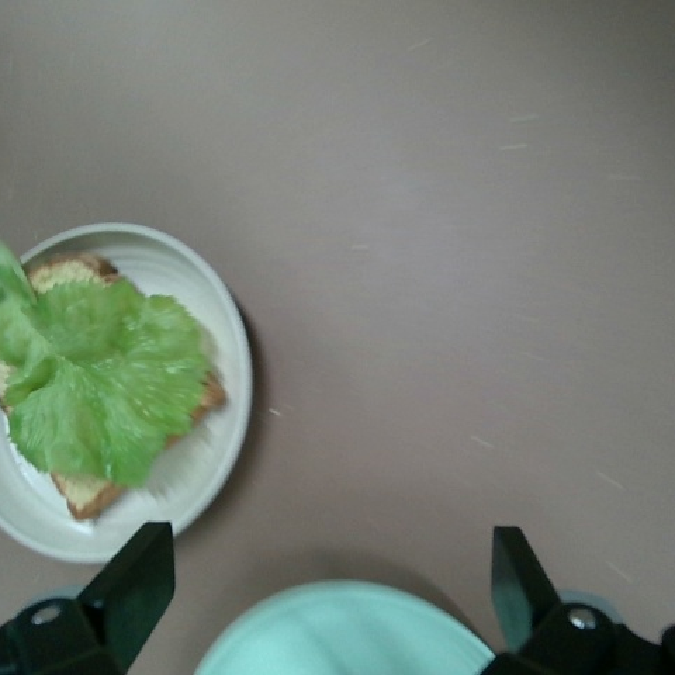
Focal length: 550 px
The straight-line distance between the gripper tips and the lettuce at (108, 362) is 221 mm.
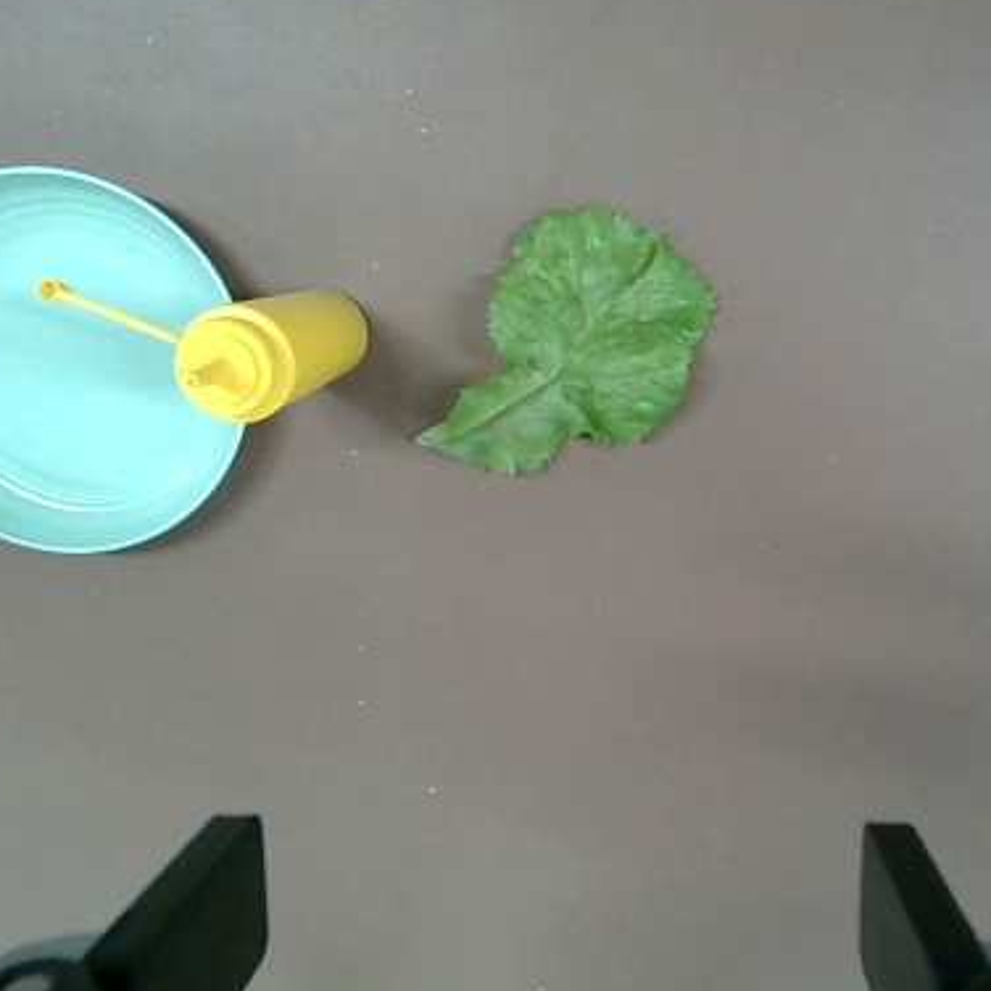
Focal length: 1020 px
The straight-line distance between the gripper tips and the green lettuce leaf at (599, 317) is 398 mm.
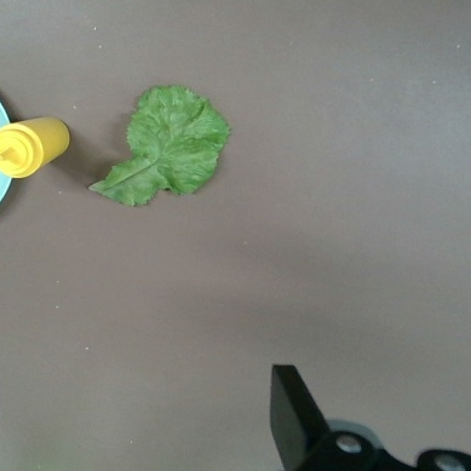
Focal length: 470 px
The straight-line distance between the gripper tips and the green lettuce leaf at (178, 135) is 399 mm.
